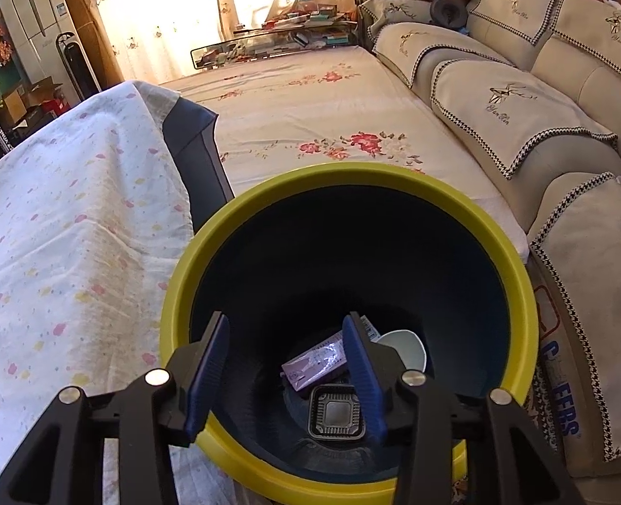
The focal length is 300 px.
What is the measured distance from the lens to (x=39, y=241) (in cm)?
15.6

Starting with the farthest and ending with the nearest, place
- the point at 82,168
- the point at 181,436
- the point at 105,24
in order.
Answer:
the point at 105,24 > the point at 82,168 > the point at 181,436

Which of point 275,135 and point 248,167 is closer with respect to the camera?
point 248,167

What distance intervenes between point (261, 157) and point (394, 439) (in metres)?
1.071

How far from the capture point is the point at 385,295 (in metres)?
0.298

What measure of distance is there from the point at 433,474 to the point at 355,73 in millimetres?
1790

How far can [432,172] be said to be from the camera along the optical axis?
91.6cm

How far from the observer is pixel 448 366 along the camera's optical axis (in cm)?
23.5

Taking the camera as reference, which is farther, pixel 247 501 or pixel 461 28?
pixel 461 28

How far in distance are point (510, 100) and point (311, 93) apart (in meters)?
0.953

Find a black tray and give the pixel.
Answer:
(335, 413)

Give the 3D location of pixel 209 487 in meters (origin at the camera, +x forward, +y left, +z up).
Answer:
(0.127, 0.054, -0.135)

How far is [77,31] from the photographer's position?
1340 millimetres

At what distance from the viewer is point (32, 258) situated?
0.147 metres

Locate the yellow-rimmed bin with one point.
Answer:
[520, 278]

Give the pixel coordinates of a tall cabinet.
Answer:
(36, 16)

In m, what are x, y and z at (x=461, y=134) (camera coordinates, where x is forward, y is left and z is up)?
(0.945, -0.559, 0.420)

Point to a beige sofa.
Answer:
(534, 85)

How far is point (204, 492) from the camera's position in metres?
0.122

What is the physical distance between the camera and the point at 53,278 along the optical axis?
13.5cm

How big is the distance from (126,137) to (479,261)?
33.7 cm
